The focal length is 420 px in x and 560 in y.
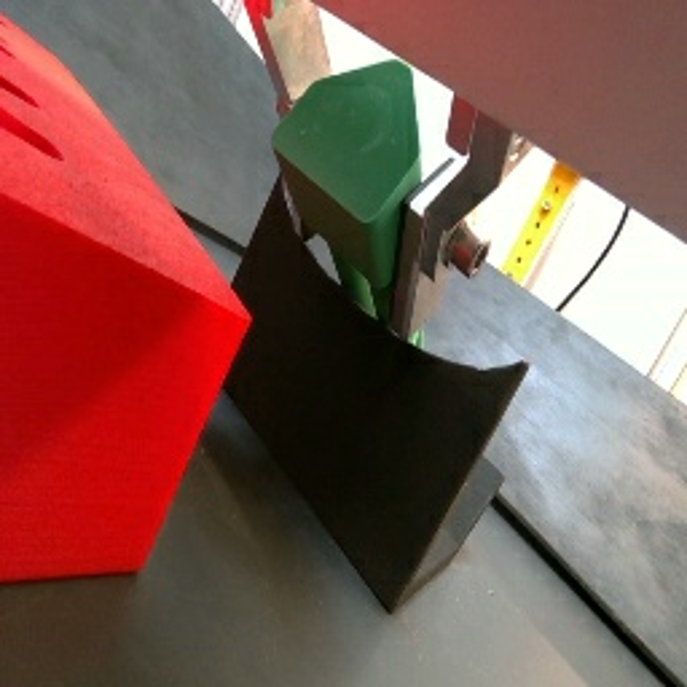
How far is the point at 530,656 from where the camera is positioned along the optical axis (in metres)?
0.177

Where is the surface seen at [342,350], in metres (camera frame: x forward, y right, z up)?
(0.159, 0.003, -0.001)

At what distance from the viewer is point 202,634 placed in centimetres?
8.8

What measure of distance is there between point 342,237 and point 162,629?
3.29 inches

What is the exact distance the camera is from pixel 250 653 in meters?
0.092

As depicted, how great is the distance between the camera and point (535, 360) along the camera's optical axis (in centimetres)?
41.1

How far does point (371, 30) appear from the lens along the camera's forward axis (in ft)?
0.292

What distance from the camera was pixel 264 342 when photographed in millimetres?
178

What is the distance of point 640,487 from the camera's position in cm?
33.9

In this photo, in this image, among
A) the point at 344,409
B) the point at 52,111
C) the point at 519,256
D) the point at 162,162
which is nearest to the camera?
the point at 52,111

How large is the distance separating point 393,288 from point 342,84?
0.046 m

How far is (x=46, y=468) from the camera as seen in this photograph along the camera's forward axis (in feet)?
0.221

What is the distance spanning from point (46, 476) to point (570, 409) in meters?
0.407

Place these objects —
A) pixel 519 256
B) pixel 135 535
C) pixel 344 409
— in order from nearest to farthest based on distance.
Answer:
pixel 135 535 → pixel 344 409 → pixel 519 256

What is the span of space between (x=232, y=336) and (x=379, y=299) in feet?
0.240

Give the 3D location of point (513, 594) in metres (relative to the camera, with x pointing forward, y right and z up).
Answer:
(0.221, 0.095, -0.099)

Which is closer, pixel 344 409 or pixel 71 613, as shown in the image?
pixel 71 613

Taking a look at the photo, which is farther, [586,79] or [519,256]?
[519,256]

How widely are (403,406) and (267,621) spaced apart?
0.068 metres

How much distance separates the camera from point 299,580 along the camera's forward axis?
121 millimetres

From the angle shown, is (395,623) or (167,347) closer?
(167,347)

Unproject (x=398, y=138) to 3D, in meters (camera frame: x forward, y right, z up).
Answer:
(0.112, 0.017, 0.042)

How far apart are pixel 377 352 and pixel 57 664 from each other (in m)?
0.110
